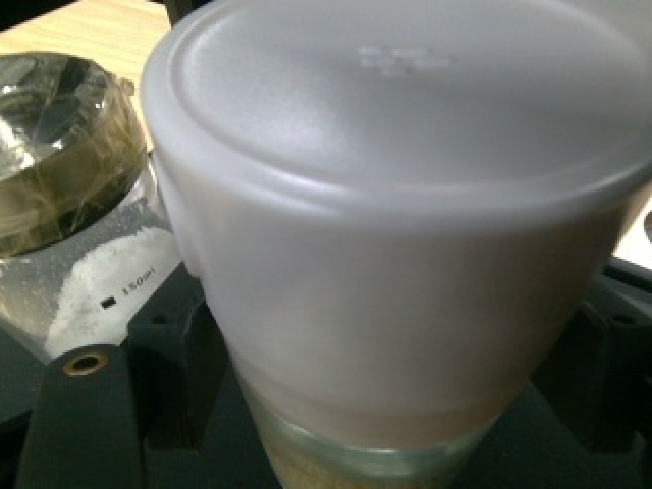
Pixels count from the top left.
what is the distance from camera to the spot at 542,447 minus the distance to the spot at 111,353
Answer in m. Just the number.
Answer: 0.069
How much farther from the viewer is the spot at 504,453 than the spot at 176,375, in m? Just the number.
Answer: 0.063
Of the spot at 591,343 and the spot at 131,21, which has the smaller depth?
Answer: spot at 591,343
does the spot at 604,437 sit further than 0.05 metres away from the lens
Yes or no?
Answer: yes
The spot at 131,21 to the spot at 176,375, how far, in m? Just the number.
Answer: 0.414
